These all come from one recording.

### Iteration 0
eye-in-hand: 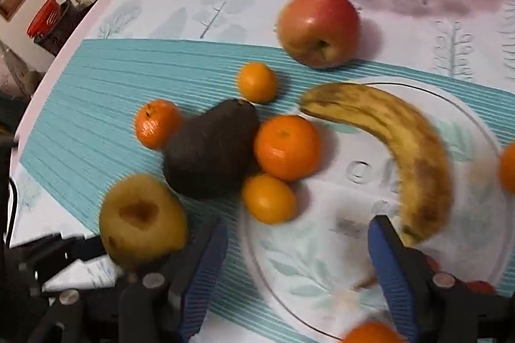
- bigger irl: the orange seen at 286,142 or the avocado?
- the avocado
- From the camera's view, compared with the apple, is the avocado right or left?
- left

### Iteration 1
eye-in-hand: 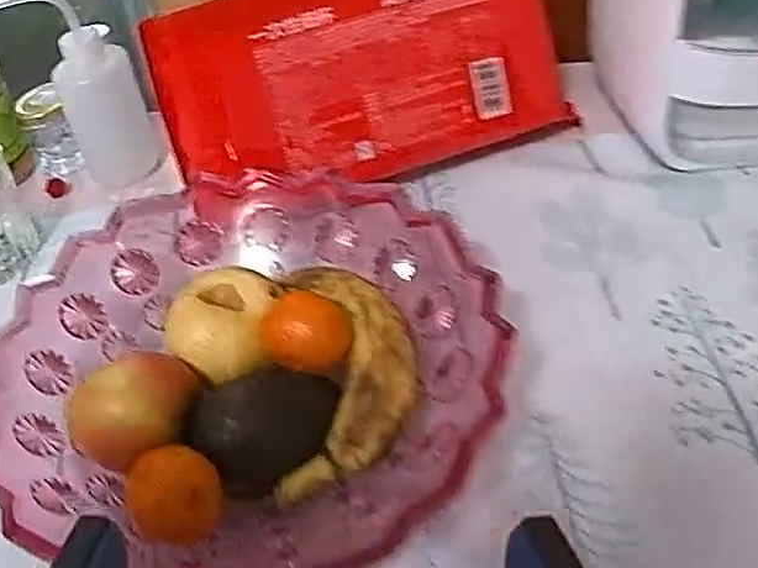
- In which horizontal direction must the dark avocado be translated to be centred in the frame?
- right
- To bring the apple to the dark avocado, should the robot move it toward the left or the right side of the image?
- right
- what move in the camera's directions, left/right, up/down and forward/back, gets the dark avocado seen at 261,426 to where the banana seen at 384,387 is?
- right by 59 mm, up by 19 mm and forward by 1 mm
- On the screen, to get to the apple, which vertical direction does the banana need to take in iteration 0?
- up
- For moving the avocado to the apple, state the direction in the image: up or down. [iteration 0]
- up
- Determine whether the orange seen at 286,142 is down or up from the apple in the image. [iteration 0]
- down
